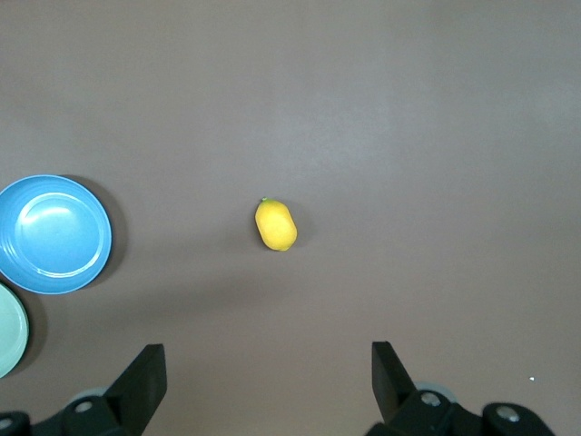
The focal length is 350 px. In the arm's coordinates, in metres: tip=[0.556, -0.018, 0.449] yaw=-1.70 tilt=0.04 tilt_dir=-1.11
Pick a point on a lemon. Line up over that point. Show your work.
Lemon: at (275, 222)
Going straight down, the gripper lands at: (274, 234)
Error right in the picture ≈ 0.002 m
Error up in the picture ≈ 0.017 m
Picture right, in the arm's axes = (cos(yaw), sin(yaw)) = (cos(-1.70), sin(-1.70)) = (-0.129, -0.992)
Picture up, in the arm's axes = (-sin(yaw), cos(yaw)) = (0.992, -0.129)
Move = error right * picture right + error up * picture up = 0.002 * (-0.129, -0.992) + 0.017 * (0.992, -0.129) = (0.017, -0.004) m
New position = tip + move = (0.556, -0.018) + (0.017, -0.004) = (0.573, -0.022) m
Length of the move = sqrt(0.017^2 + (-0.004)^2) = 0.017 m
Lined up already (within 0.02 m)? 0.017 < 0.02, so yes
